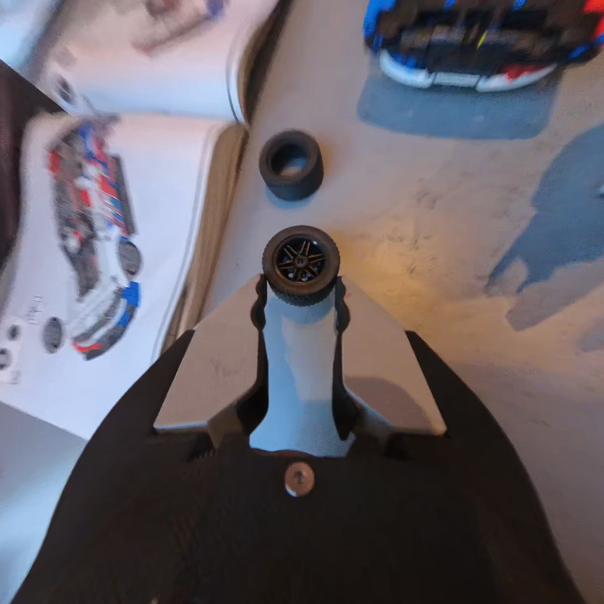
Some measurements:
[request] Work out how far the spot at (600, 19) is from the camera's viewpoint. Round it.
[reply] Approx. 12 cm
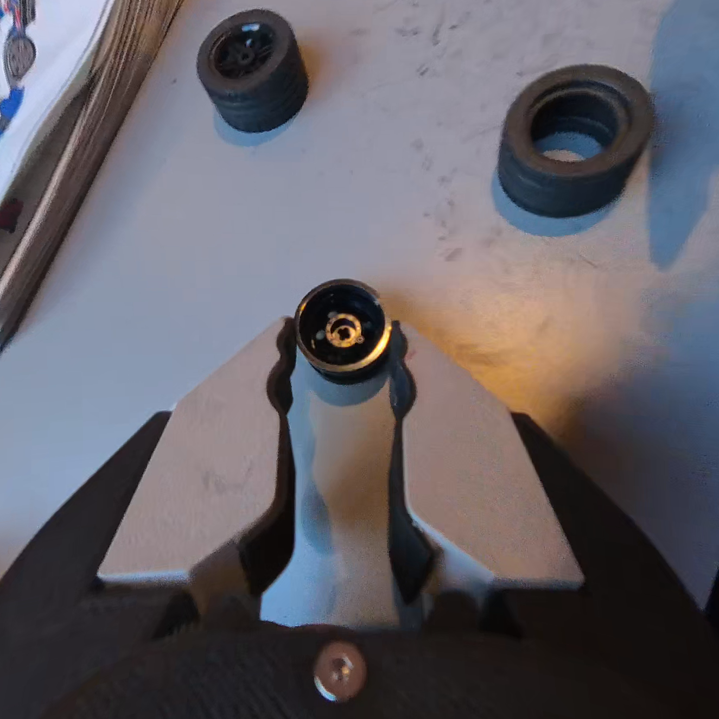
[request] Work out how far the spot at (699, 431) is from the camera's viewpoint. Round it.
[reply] Approx. 13 cm
